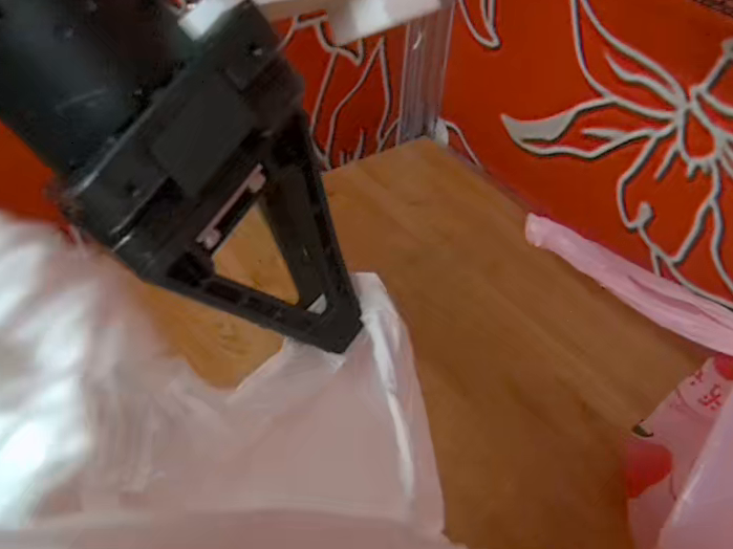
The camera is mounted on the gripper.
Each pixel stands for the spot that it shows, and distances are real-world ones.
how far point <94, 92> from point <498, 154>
around 64.6 centimetres
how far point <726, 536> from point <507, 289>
around 32.6 centimetres
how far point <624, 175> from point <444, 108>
around 24.9 centimetres
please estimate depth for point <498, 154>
around 79.7 centimetres
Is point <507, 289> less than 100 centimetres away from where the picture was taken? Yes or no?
yes
